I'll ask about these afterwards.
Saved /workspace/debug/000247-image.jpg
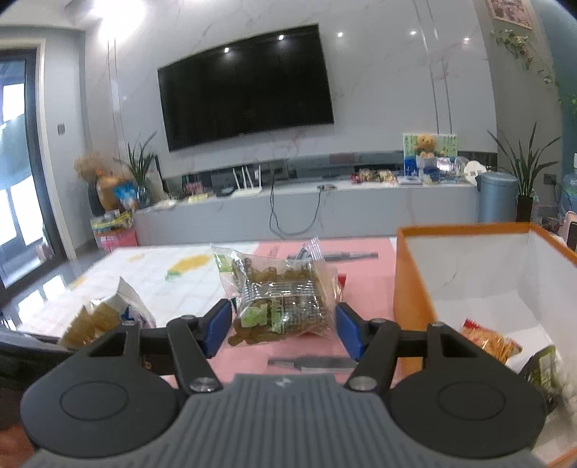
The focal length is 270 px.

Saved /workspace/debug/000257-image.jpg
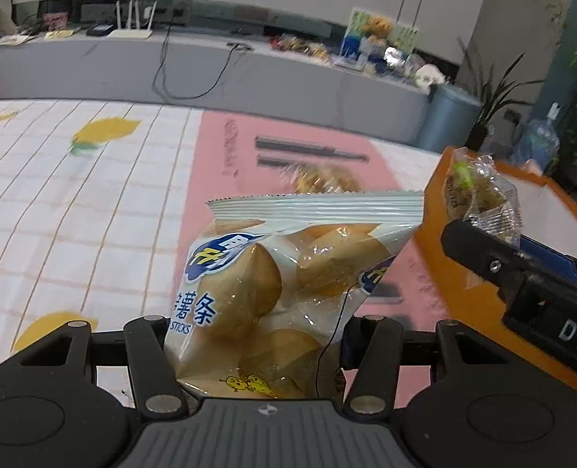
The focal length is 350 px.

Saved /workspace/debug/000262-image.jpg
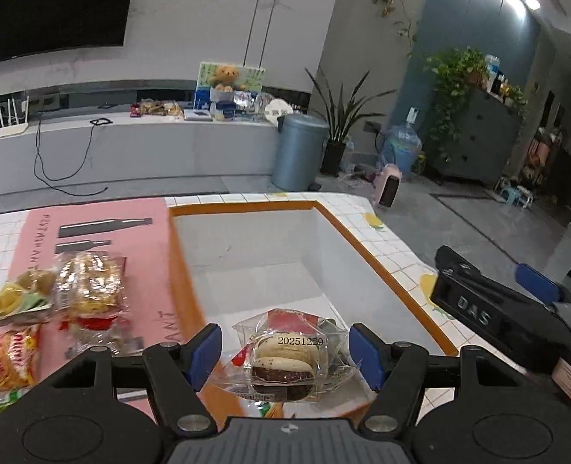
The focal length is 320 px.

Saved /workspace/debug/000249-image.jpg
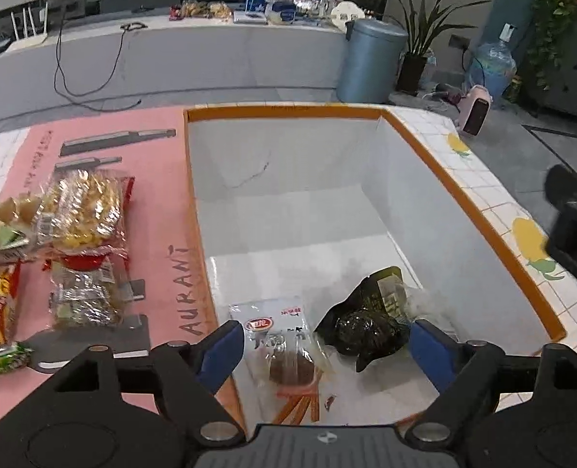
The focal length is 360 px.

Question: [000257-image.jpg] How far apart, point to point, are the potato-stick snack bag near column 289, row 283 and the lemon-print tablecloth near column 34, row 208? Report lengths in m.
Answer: 0.31

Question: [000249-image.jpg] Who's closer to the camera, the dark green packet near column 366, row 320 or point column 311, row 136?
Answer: dark green packet near column 366, row 320

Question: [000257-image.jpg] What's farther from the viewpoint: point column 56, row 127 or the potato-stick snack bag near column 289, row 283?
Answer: point column 56, row 127

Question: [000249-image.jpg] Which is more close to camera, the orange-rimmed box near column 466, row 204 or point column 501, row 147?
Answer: orange-rimmed box near column 466, row 204

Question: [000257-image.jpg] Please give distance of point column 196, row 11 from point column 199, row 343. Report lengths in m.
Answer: 1.71

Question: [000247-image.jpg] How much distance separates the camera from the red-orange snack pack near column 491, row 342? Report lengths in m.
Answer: 0.18

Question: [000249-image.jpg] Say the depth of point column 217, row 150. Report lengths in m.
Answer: 0.33

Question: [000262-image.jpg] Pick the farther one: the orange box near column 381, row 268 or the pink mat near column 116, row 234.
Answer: pink mat

